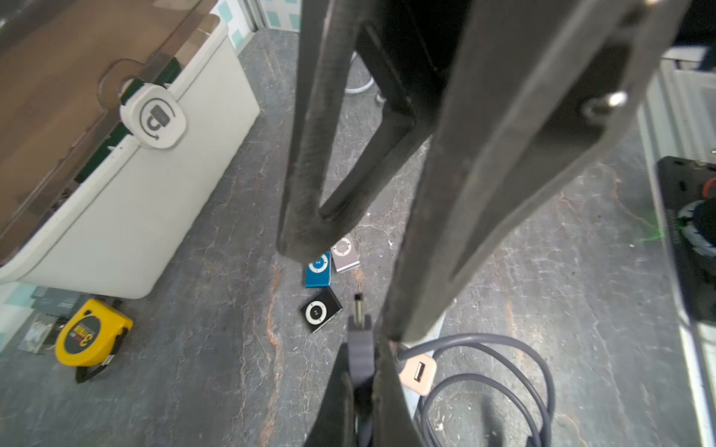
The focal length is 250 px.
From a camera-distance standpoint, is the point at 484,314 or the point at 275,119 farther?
the point at 275,119

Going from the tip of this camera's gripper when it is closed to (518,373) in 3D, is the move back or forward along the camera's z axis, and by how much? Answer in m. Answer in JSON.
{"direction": "forward", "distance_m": 0.126}

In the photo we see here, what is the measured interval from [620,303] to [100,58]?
1.778 feet

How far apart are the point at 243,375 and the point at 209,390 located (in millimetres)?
36

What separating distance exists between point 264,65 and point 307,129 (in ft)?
1.728

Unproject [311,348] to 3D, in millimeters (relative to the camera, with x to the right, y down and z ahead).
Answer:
(-54, 132, 268)

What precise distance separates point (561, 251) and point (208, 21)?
484 mm

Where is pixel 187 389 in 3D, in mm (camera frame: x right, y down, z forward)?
(-181, 168, 259)

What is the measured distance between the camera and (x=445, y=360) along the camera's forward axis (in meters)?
0.256

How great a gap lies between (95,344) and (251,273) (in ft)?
0.525

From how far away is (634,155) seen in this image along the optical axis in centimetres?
34.4

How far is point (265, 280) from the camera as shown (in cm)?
30.3

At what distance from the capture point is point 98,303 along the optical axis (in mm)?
282

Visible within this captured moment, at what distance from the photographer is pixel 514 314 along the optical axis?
0.270 m

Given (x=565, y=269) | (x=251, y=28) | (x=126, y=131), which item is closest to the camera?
(x=126, y=131)

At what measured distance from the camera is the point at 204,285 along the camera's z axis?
1.002 ft

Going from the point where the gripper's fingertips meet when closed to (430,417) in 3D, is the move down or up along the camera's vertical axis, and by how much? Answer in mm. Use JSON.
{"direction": "down", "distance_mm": 128}

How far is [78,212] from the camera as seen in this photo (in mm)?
207

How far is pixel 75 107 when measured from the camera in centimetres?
19.9

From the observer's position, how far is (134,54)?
228mm

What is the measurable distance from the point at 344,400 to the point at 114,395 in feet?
1.129

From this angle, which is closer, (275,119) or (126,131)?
(126,131)

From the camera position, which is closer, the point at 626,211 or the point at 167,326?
the point at 167,326

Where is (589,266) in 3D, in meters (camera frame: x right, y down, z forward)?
(0.261, 0.054, 0.285)

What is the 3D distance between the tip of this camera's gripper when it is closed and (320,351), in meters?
0.196

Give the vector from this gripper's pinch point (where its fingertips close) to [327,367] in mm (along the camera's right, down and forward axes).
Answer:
(-35, 96, 165)

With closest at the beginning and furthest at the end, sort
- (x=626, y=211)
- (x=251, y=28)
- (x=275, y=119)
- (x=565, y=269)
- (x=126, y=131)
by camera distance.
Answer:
(x=126, y=131) < (x=565, y=269) < (x=626, y=211) < (x=275, y=119) < (x=251, y=28)
